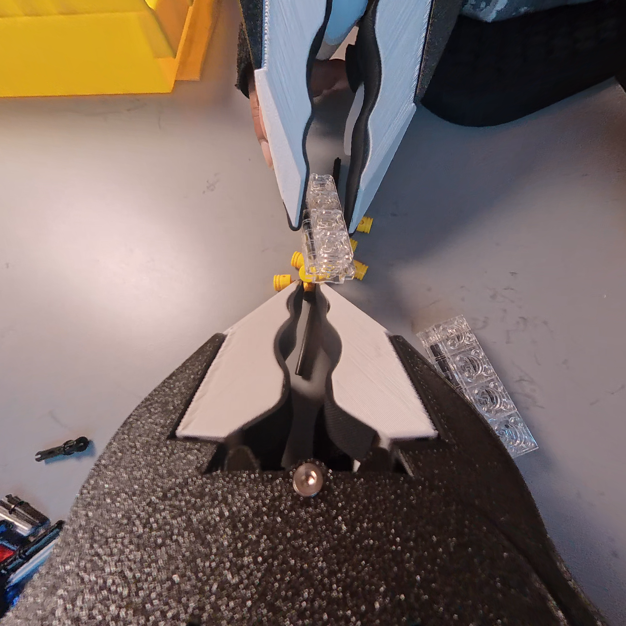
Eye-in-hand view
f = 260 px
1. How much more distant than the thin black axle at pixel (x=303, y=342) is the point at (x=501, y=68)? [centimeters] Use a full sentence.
Relative to the camera, the point at (x=501, y=68) is deeper than the thin black axle at pixel (x=303, y=342) by 3.6 cm.
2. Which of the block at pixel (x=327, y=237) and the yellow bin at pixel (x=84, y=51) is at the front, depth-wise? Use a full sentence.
Of the yellow bin at pixel (x=84, y=51) and the block at pixel (x=327, y=237), the one nearer the lens is the block.
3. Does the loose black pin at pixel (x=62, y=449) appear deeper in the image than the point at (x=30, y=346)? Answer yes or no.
No
